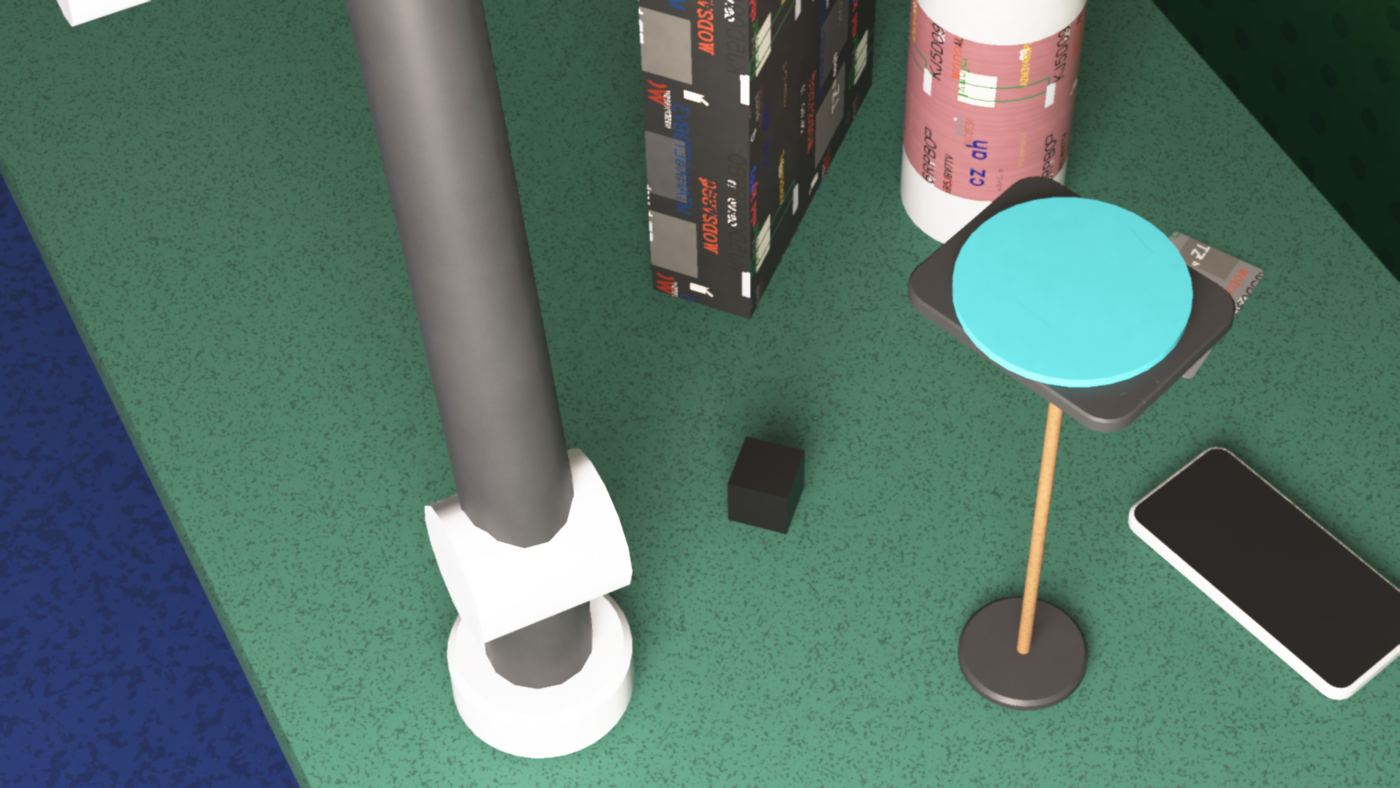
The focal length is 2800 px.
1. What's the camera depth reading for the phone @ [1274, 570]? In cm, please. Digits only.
136
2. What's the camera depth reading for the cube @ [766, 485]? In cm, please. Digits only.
137
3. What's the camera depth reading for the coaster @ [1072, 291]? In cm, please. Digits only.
112
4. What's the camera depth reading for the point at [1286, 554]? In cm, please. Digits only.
136
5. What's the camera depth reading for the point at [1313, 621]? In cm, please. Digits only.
134
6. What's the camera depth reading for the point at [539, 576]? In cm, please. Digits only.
121
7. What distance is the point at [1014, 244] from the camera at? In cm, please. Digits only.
114
